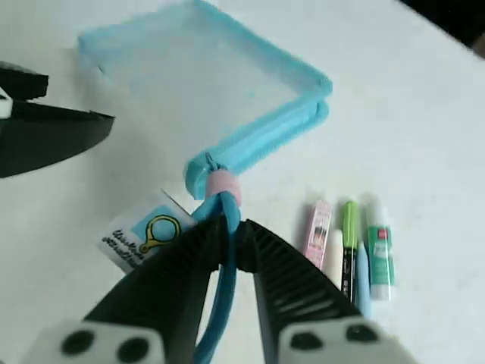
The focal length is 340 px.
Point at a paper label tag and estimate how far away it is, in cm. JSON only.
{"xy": [144, 235], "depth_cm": 12.9}
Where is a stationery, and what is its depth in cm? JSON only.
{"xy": [348, 243], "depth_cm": 29.8}
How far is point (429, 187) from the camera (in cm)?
33.4
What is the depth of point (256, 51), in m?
0.358
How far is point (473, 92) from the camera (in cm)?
37.7
